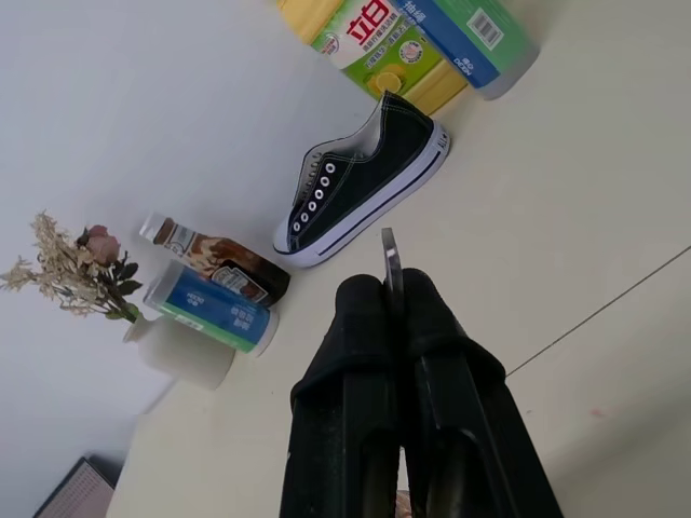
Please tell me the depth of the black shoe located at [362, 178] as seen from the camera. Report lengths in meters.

It's 0.436 meters away.

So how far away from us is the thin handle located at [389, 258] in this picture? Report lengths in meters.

Around 0.086 meters.

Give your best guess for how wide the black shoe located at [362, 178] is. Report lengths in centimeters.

Around 10.0 centimeters across.

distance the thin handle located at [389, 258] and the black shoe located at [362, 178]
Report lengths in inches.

Around 14.2 inches.

